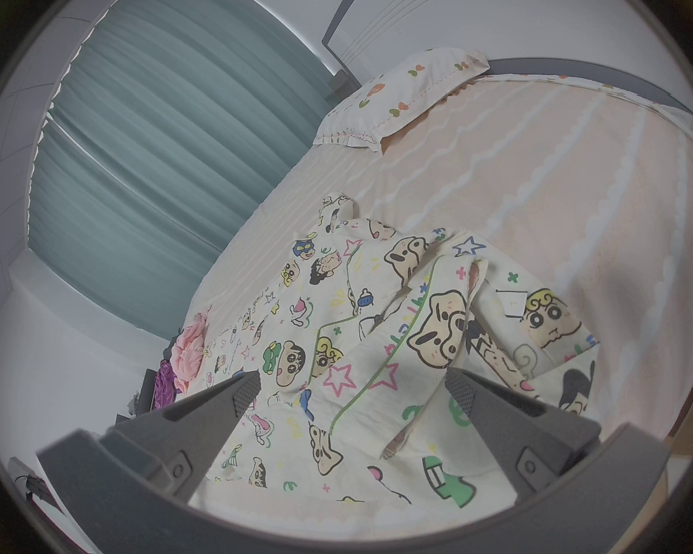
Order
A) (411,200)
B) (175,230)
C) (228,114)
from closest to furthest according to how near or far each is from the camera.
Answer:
(411,200), (228,114), (175,230)

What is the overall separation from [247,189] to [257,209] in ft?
1.226

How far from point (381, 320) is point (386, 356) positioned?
4.2 centimetres

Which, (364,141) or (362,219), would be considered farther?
(364,141)

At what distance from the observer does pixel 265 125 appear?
1118 millimetres

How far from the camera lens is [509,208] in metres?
0.143

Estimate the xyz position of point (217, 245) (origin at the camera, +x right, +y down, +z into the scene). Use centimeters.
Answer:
(-111.7, -26.7, 151.1)

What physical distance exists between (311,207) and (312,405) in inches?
16.87

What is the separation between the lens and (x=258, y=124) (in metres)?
1.097

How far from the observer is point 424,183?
9.31 inches

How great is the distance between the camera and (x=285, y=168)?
4.445ft

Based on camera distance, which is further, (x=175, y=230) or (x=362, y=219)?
(x=175, y=230)

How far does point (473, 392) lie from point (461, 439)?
4.9 cm

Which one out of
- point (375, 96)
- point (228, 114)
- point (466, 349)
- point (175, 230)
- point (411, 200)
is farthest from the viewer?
point (175, 230)

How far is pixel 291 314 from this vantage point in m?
0.276

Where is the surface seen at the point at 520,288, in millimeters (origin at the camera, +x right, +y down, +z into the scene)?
(117, 8, 106)

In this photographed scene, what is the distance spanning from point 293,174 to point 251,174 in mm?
626

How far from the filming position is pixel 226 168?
1.200 metres

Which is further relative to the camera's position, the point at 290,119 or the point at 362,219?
the point at 290,119

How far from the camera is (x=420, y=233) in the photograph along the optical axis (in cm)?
16.6

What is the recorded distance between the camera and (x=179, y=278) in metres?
1.560

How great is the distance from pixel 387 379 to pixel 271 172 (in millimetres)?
1602

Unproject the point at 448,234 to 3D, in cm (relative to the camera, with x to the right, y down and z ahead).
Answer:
(9.0, -3.7, 15.9)
